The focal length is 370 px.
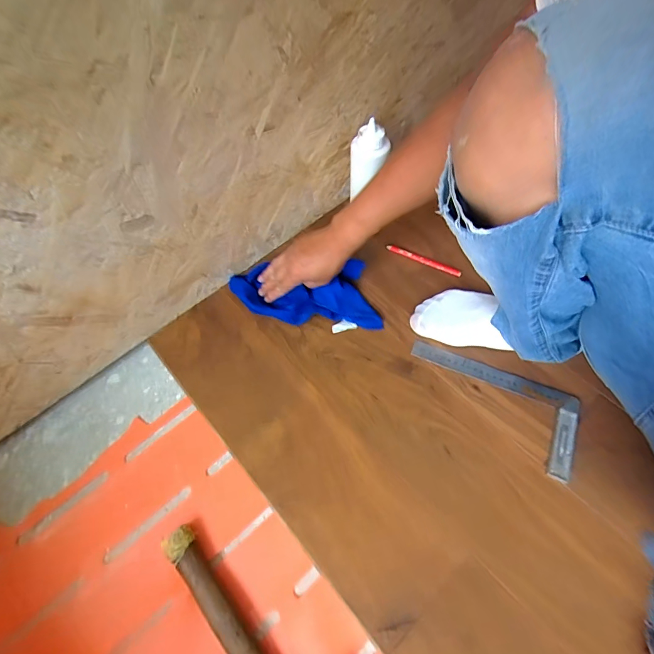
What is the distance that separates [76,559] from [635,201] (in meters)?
0.676

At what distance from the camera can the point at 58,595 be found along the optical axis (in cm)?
46.3

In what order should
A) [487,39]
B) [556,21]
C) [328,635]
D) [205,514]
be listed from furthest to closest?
[487,39]
[205,514]
[328,635]
[556,21]

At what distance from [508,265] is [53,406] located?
659mm

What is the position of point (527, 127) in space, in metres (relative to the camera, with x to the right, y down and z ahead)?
(0.107, -0.107, 0.199)

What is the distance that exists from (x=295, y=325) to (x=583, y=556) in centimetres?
49.5

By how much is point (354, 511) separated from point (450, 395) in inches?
8.46

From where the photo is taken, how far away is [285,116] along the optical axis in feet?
1.666

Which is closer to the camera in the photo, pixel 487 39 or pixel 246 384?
pixel 246 384

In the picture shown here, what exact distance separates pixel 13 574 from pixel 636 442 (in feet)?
2.689

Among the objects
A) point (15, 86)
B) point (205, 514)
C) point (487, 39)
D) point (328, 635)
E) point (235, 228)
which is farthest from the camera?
point (487, 39)

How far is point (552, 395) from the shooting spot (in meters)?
0.544

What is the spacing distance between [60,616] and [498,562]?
0.541m

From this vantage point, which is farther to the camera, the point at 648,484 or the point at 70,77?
the point at 648,484

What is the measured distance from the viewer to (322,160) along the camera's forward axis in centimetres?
62.2

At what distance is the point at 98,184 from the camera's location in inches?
16.14

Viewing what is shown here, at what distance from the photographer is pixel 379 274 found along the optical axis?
0.664m

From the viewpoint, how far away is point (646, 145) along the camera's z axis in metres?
0.181

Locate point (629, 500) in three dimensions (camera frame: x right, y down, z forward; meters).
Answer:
(0.376, 0.216, 0.463)

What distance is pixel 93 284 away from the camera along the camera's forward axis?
0.484 meters

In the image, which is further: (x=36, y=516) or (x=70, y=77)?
(x=36, y=516)

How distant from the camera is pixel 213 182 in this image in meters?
0.507

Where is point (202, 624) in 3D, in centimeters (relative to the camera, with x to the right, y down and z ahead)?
(-15.2, 36.3, 45.4)
